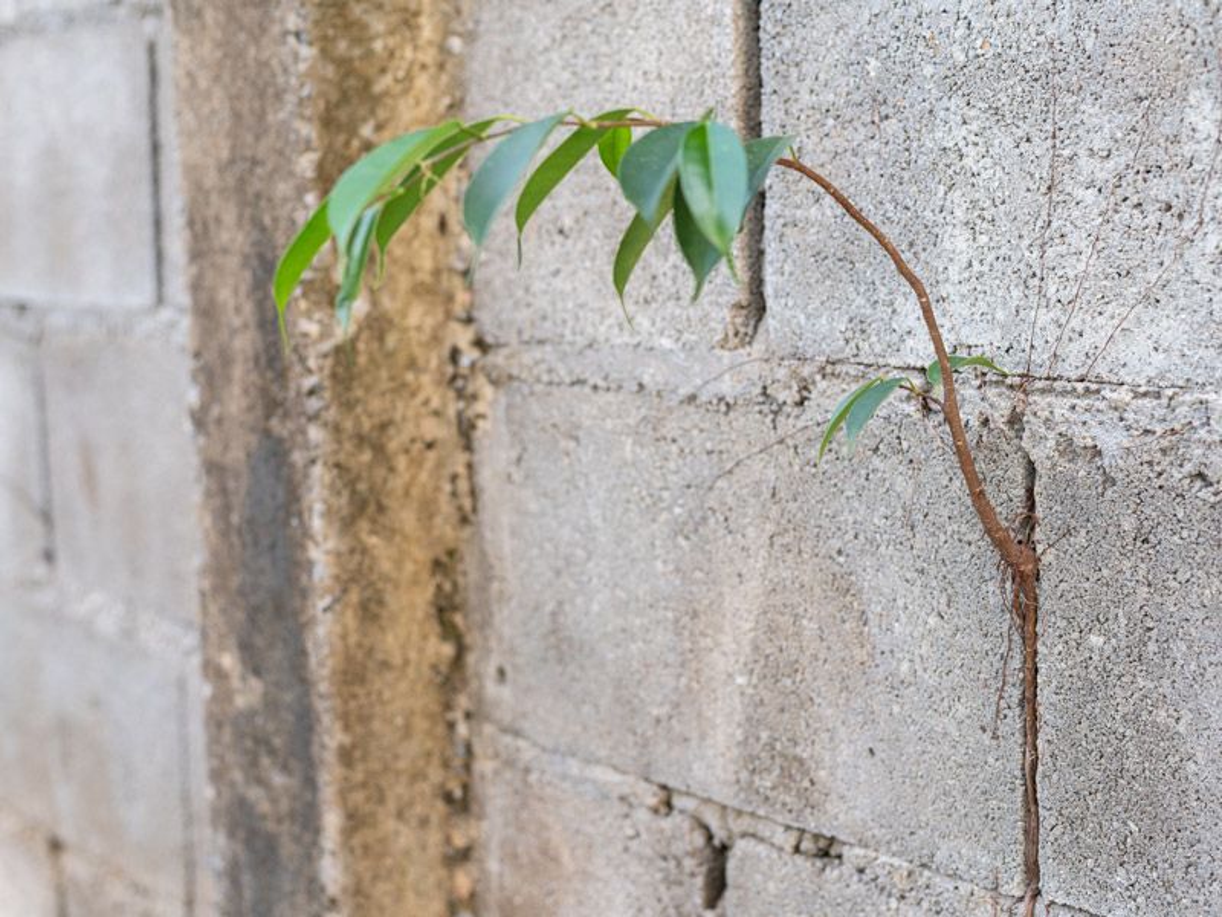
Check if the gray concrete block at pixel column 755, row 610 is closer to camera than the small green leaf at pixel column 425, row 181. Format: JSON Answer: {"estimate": false}
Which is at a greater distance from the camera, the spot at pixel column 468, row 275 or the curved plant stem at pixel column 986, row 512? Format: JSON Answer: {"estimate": "spot at pixel column 468, row 275"}
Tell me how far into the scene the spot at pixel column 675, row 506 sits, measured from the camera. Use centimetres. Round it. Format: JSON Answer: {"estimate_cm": 108}
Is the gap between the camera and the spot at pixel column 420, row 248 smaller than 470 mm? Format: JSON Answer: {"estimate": false}
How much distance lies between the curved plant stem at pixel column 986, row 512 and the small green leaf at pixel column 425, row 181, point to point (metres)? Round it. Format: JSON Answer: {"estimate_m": 0.27}
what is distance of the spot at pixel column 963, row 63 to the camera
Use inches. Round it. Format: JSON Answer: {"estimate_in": 37}
